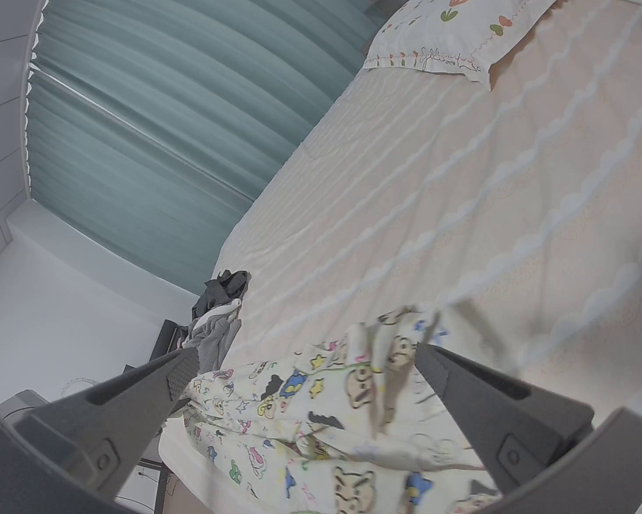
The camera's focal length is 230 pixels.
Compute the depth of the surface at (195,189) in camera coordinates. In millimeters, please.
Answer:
1602 millimeters or so.
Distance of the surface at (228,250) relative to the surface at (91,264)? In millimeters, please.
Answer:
Around 2033 millimeters, point to point.
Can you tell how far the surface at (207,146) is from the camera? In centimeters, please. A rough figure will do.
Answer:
Approximately 137 centimeters.
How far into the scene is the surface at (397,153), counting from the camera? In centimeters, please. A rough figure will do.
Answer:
The camera is 37 centimeters from the surface at (397,153).
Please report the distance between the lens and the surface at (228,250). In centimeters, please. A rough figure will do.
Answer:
I'd say 135 centimeters.
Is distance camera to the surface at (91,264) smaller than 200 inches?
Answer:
Yes.
